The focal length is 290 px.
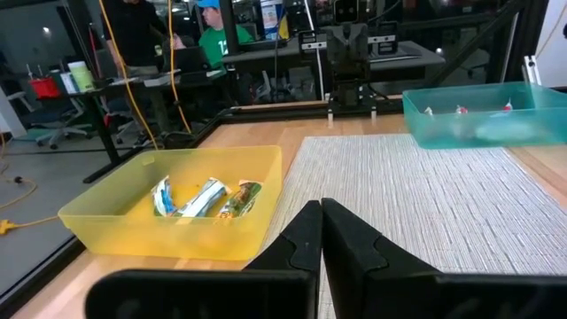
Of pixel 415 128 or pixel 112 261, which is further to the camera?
pixel 415 128

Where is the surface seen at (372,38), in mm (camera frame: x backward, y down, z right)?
(-541, -236, 164)

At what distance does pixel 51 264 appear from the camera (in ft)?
1.15

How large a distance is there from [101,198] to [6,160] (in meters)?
4.25

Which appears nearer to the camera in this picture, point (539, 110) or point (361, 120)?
point (539, 110)

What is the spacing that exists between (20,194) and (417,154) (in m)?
3.24

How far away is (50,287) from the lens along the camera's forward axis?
12.89 inches

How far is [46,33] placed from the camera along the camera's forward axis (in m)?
3.04

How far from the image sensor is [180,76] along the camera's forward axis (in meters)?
2.01

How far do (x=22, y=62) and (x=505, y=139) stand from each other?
448.0 cm

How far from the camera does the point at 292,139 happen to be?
2.128 feet

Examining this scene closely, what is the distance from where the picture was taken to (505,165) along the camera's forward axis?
0.44 m

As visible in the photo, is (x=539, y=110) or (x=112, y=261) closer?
(x=112, y=261)

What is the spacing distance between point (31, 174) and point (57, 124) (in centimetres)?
119.4

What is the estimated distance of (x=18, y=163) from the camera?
322.5 centimetres

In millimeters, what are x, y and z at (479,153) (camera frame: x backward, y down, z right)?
(-483, -16, 329)

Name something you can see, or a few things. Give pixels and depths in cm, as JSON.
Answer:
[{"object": "green shirt", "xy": [213, 40], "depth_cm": 221.0}]

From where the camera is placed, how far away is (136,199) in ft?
1.54
